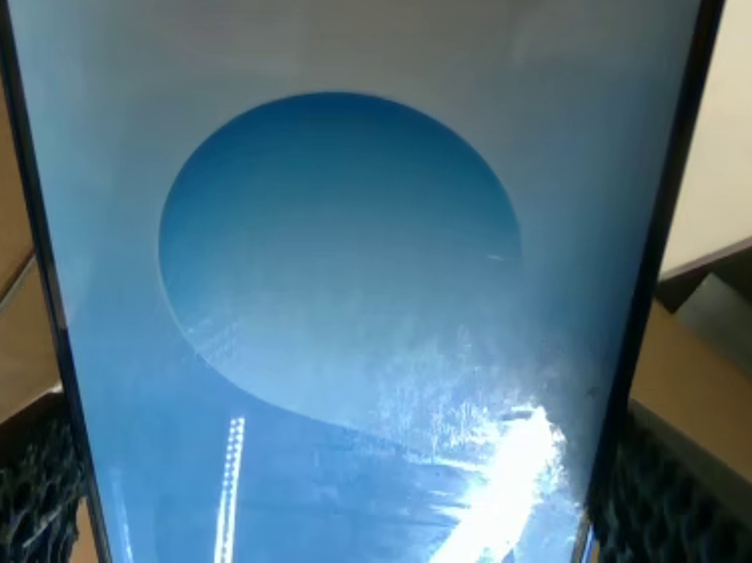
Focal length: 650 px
### how much sideways and how much vertical for the gripper to target the phone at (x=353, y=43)
(Unit: m) Use signs: + is right and up.
0.002, 0.056

### How far off is the phone from whoever took this picture (m)?
0.074

